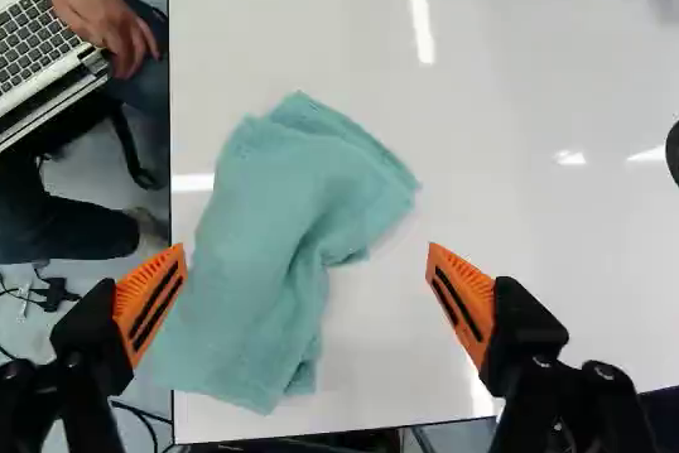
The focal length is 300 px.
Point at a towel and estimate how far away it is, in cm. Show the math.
Position in the image: (283, 236)
Opposite edges: (200, 393), (348, 119)
Size in the image = √((348 − 200)² + (393 − 119)²) = 311 px
Real size ≈ 24.1 cm
Distance from the camera = focal length × real size ÷ size in the image = 300 × 24.1 ÷ 311 = 23.2 cm
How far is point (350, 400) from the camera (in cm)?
23.3
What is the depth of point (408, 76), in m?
0.286
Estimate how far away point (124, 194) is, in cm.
102.7
